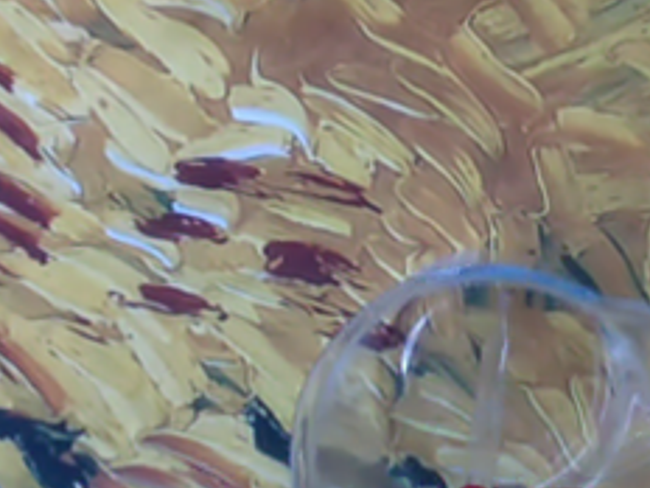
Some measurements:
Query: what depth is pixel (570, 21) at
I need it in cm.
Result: Roughly 37.1cm from the viewpoint.
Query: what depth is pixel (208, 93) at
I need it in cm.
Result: Roughly 38.8cm from the viewpoint.
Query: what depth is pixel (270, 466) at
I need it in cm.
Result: Roughly 39.2cm from the viewpoint.
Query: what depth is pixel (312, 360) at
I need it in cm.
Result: Roughly 38.8cm from the viewpoint.
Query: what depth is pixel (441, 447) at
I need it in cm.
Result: Roughly 38.4cm from the viewpoint.
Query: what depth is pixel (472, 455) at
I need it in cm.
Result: Roughly 38.2cm from the viewpoint.
